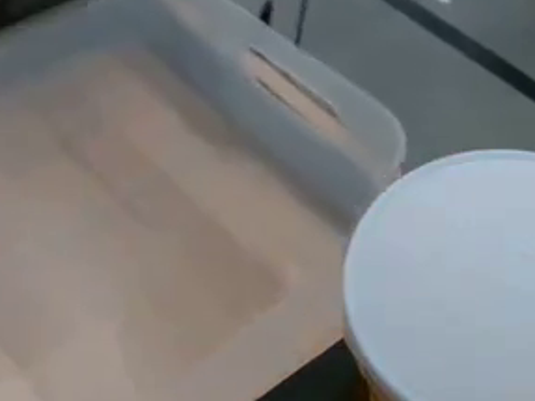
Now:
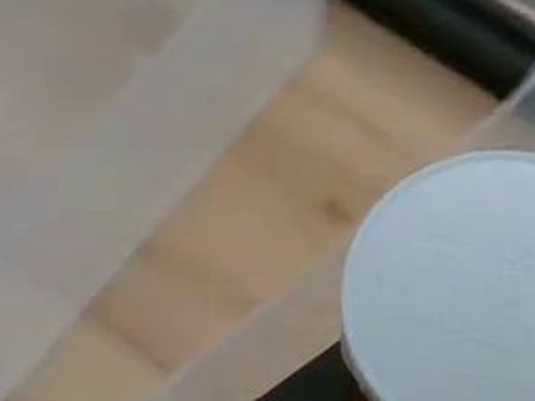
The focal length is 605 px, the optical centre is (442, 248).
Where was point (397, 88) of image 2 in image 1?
hidden
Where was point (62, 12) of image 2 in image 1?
[211, 246]
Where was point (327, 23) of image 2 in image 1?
hidden
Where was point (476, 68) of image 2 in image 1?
hidden
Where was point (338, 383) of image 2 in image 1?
on the gripper
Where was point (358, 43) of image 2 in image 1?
hidden
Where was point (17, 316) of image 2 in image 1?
out of view
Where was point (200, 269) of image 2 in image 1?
out of view
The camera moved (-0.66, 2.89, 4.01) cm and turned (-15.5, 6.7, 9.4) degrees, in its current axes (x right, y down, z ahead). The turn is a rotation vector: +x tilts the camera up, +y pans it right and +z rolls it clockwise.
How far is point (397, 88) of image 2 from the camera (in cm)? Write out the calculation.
In image 1: hidden, so can't triangulate
Estimated depth ≈ 20.3 cm
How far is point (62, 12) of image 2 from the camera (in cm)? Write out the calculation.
In image 1: (211, 246)
Lens distortion: small
With the camera's turn undone = (211, 246) rotated by (15.5, -6.7, -9.4) degrees = (106, 122)
Shift in y = 122 − 12 = 110 px
Pixels from centre = 122 − 248 = -126 px
Depth = (focal length × move down − pixels from centre × move ahead) ÷ shift = (605 × 2.89 − (-126) × 4.01) ÷ 110 = (1748.45 − (-505.26)) ÷ 110 = 2253.71 ÷ 110 = 20.5 cm
